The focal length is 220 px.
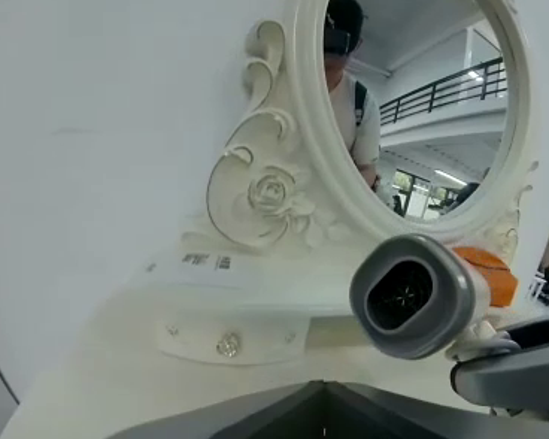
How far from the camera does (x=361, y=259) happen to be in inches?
13.43

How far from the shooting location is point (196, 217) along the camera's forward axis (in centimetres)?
31.1

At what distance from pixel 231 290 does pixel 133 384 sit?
0.470ft

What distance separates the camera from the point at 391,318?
0.318ft

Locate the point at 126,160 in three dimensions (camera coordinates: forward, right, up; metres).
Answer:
(0.288, -0.196, 0.084)

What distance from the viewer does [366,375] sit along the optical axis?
220 mm

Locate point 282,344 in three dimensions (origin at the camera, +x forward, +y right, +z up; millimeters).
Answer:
(225, 5, -137)

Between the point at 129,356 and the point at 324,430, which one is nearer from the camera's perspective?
the point at 324,430

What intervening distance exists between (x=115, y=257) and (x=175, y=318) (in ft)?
0.569

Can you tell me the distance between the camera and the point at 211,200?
0.303 metres

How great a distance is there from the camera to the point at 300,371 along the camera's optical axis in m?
0.223

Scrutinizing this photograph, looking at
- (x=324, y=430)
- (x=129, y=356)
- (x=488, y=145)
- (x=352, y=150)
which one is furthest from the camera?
(x=488, y=145)

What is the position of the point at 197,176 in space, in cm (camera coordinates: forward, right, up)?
(30.3, -10.1, 5.7)

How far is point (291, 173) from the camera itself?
307 mm

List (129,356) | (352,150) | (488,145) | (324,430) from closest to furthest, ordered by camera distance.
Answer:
(324,430), (129,356), (352,150), (488,145)

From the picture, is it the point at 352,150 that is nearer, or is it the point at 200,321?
the point at 200,321

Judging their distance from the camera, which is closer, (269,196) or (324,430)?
(324,430)

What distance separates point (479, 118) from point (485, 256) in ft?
12.072

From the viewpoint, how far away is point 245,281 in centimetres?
23.8

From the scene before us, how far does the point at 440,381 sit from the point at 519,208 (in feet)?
1.442

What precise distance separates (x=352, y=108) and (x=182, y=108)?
2.191 ft

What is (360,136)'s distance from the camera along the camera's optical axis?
79.4 centimetres

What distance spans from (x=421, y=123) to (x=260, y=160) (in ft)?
14.396
